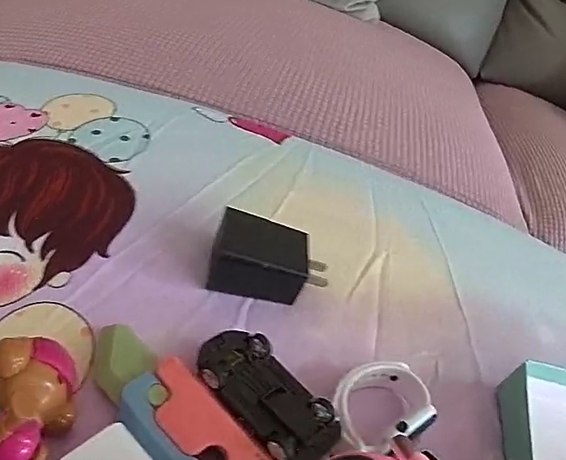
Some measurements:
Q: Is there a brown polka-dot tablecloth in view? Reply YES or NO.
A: NO
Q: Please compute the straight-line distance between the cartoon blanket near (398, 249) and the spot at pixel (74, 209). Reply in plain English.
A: roughly 21.4cm
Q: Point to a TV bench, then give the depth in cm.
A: I'd need a view that shows the TV bench, and this one doesn't.
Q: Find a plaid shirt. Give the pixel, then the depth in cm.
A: I can't find the plaid shirt in this picture.
